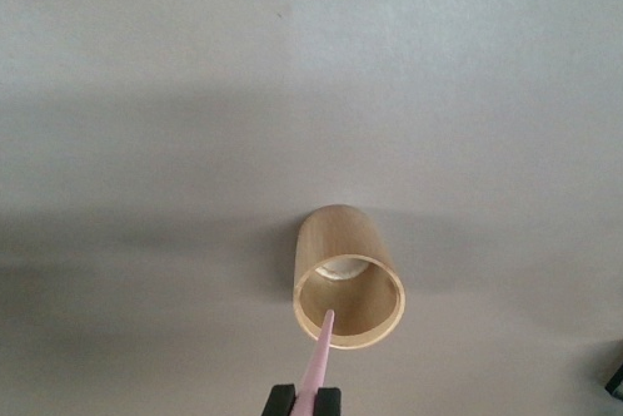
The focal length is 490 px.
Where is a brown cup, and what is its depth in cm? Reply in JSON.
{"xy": [347, 275], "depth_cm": 46.8}
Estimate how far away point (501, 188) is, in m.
0.46
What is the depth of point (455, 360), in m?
0.53
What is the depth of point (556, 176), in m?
0.46
